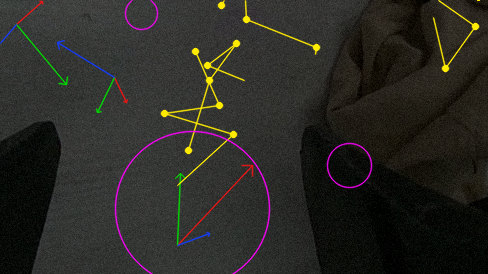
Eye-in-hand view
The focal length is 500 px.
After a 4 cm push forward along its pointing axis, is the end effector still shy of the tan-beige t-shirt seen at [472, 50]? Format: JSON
{"answer": true}

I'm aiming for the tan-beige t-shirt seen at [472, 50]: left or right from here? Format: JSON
{"answer": "right"}

